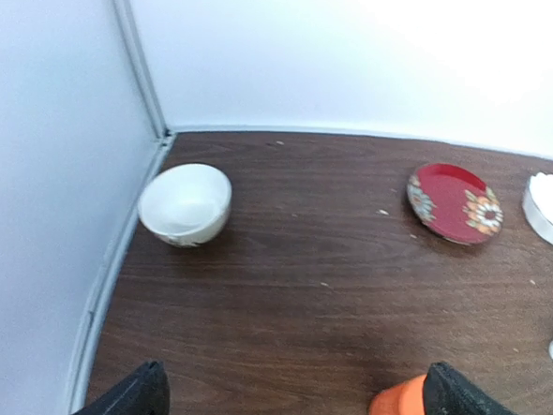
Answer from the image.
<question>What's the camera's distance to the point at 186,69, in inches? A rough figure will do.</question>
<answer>20</answer>
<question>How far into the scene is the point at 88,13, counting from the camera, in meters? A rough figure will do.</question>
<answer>0.35</answer>
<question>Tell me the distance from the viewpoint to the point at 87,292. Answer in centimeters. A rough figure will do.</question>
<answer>39</answer>
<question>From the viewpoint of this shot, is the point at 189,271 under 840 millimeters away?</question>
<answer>Yes.</answer>
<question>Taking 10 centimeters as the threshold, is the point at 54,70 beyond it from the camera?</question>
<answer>Yes.</answer>
